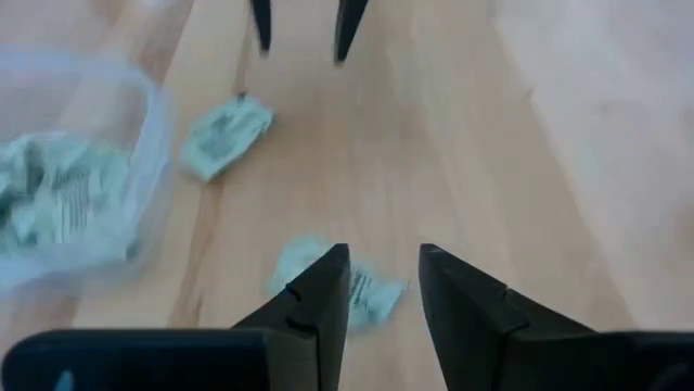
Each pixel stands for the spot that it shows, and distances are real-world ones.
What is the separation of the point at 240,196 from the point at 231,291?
47 millimetres

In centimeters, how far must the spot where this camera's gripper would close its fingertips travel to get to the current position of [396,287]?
4.3

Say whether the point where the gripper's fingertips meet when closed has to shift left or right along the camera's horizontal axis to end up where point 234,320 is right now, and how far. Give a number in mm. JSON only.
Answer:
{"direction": "left", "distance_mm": 56}

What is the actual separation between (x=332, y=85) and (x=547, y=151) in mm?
134

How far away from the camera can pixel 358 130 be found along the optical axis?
0.654 feet

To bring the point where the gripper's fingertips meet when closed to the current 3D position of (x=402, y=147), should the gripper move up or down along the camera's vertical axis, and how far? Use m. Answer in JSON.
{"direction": "up", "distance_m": 0.047}

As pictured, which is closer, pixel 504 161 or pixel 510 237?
pixel 510 237

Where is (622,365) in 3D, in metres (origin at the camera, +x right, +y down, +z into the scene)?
(0.029, 0.017, 0.036)

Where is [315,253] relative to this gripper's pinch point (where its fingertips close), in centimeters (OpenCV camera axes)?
(-2.5, 0.6, 4.4)

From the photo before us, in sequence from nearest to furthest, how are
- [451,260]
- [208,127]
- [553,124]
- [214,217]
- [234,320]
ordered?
[451,260] → [234,320] → [214,217] → [208,127] → [553,124]

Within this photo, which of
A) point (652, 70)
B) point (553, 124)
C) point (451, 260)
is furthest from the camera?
point (652, 70)

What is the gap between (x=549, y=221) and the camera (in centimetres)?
17.6

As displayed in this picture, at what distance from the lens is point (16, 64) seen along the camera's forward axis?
206 mm

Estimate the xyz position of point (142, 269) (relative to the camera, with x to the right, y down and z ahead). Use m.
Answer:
(-0.086, 0.030, 0.145)

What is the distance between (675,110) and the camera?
23.3cm

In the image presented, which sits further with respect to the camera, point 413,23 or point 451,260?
point 413,23

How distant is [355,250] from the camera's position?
0.159 m

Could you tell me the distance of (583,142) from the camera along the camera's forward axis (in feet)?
0.687

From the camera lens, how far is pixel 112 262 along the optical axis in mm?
146

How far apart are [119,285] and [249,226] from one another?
56 millimetres

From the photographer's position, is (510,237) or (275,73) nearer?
(510,237)

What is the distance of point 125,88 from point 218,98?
55 millimetres

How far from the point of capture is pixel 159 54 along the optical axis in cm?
22.2

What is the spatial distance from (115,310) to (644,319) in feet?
0.726

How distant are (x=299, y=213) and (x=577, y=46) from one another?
25.5 cm

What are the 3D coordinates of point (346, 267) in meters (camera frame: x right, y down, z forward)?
(-0.001, 0.018, 0.088)

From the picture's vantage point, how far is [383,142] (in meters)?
0.196
